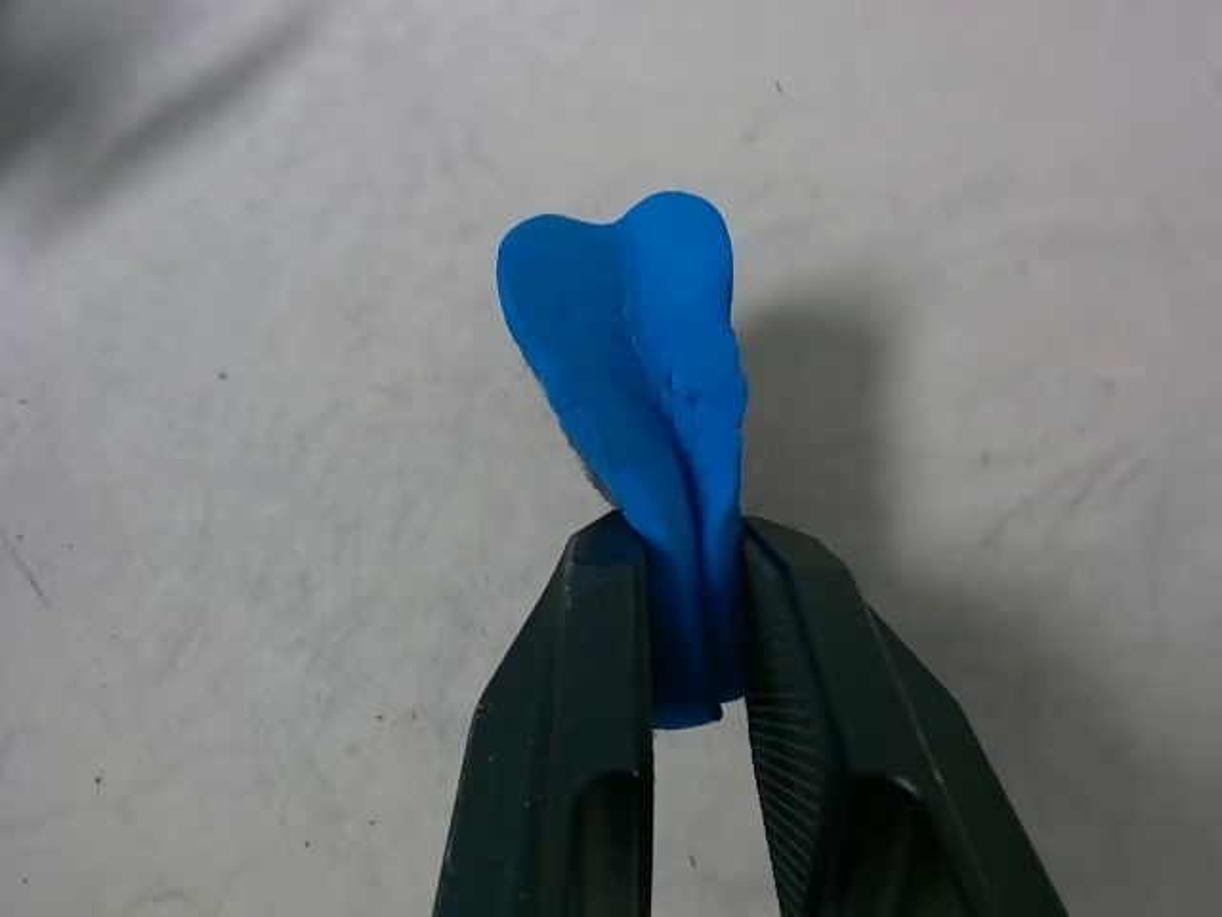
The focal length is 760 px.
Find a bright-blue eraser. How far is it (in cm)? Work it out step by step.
Location: (640, 409)
Edges: (606, 225), (701, 724)
Apparent size = sqrt((701 - 606)^2 + (724 - 225)^2) = 508 px
Real size: about 6.4 cm
Depth = focal length * real size / apparent size = 760 * 6.4 / 508 = 9.6 cm
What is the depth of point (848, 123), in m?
0.153
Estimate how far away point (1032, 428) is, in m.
0.127
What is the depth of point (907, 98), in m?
0.151
